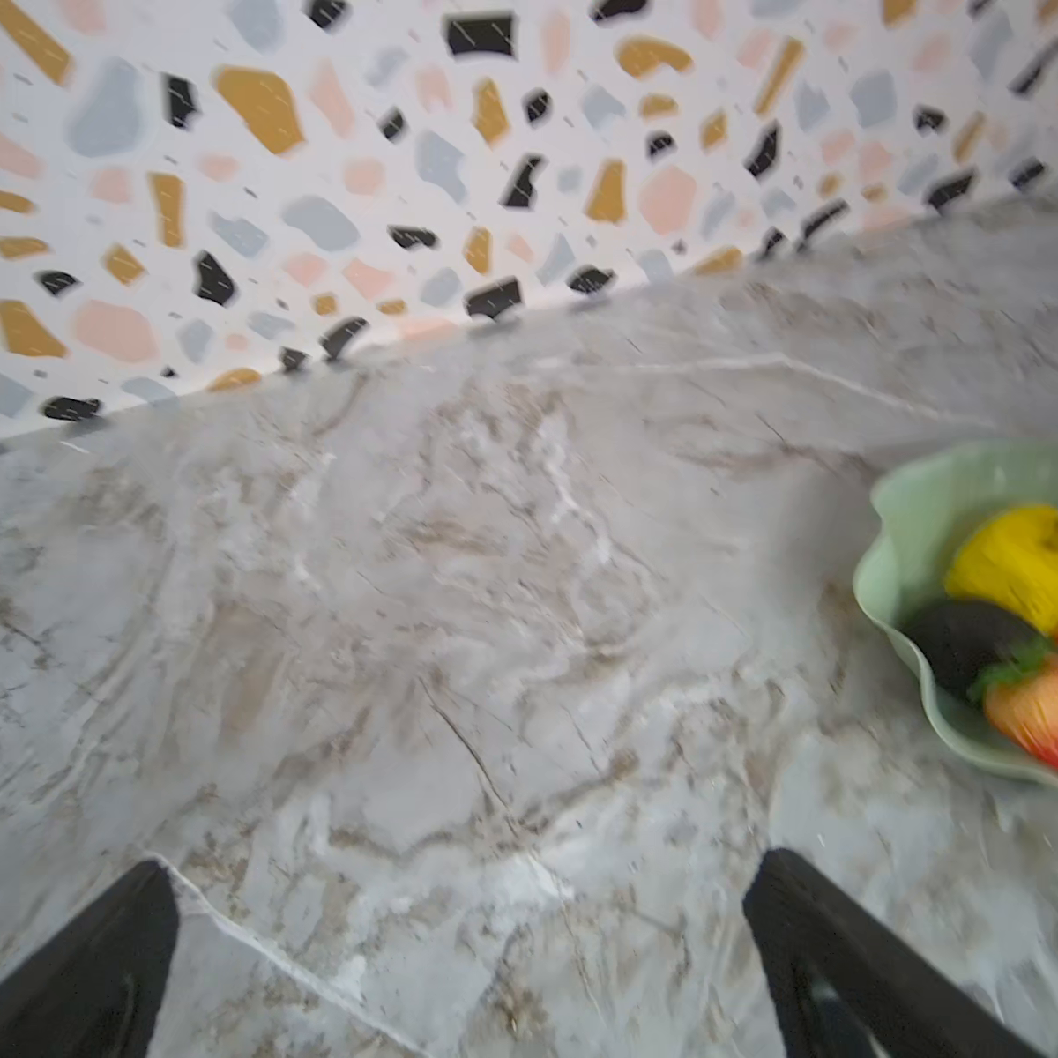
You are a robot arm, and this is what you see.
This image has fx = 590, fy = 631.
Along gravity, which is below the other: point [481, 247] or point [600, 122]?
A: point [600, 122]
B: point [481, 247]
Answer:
B
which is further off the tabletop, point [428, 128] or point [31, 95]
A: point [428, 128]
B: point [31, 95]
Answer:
B
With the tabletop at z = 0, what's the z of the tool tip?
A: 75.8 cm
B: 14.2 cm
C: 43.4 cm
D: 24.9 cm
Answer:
D
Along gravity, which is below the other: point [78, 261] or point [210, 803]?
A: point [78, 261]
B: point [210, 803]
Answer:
B
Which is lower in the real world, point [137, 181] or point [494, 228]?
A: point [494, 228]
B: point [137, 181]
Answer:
A
